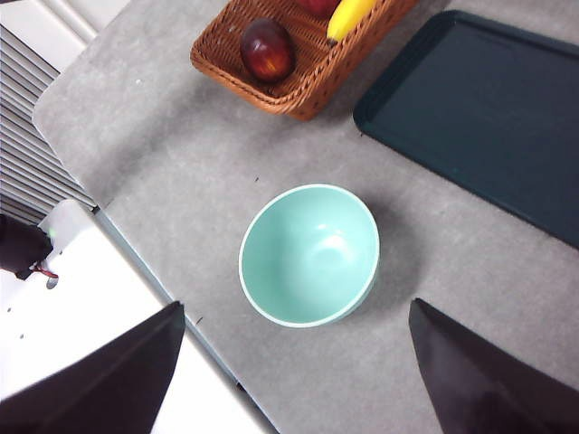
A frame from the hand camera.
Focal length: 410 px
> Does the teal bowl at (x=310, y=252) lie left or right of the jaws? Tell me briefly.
Right, as far as I can tell.
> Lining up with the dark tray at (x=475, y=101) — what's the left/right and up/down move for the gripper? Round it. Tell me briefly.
The offset is 6 inches right and 1 inch up.
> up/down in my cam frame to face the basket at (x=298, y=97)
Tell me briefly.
Up.
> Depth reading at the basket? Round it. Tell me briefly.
I'd say 15 inches.
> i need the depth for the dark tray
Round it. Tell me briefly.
It's about 15 inches away.
